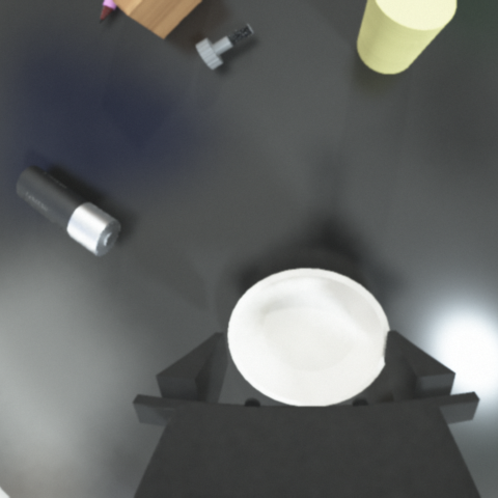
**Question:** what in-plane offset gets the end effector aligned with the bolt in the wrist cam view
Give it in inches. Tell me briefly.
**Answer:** I'd say 1.5 in left and 5.3 in up.

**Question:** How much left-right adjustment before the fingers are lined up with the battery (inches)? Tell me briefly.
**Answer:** Close to 4.7 in left.

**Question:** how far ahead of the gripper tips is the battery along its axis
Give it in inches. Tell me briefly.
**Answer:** Roughly 0.4 in.

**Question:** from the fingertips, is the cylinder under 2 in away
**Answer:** no

